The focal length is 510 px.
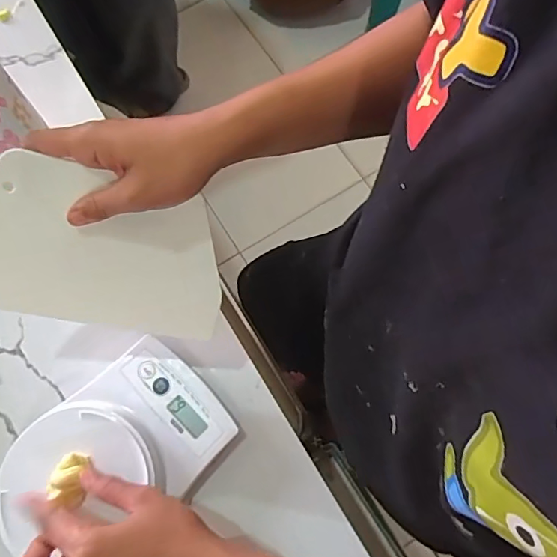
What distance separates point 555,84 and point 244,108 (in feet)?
0.656

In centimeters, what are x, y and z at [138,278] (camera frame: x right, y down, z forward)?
(-10.2, 0.0, 37.2)

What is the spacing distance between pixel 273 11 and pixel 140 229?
58.08 inches

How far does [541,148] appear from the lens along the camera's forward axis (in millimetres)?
167

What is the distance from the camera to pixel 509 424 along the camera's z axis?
185 mm

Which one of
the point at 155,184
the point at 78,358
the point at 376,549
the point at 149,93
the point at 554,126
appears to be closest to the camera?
the point at 554,126

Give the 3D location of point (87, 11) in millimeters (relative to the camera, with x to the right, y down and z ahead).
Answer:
(-393, -547, 1042)

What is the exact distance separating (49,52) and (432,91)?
523mm

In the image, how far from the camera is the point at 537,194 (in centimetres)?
17.0

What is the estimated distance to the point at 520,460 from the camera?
0.182 metres

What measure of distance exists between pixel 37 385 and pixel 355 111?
365mm

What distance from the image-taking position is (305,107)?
333mm

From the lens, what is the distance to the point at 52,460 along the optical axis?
1.313 ft

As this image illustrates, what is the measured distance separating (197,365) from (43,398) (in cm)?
14.3

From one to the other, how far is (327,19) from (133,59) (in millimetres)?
703

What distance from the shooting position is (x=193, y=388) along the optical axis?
44.2 cm

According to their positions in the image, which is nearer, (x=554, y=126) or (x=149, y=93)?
(x=554, y=126)

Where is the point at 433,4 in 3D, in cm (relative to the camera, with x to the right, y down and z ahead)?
(9.9, -17.4, 32.9)

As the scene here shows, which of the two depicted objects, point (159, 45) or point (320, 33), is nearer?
point (159, 45)

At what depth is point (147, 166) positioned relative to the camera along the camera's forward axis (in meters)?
0.308

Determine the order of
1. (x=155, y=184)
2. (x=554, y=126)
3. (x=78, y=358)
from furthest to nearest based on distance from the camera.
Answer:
(x=78, y=358)
(x=155, y=184)
(x=554, y=126)

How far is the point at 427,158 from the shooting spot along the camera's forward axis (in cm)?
20.5

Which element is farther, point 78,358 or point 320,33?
point 320,33
